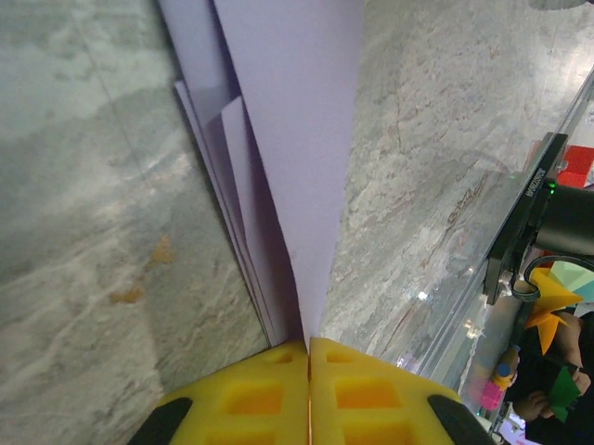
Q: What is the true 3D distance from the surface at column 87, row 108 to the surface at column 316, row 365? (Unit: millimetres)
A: 61
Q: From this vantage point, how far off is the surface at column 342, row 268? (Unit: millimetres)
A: 101
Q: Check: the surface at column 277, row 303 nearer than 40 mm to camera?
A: No
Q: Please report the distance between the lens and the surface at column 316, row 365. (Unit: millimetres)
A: 75
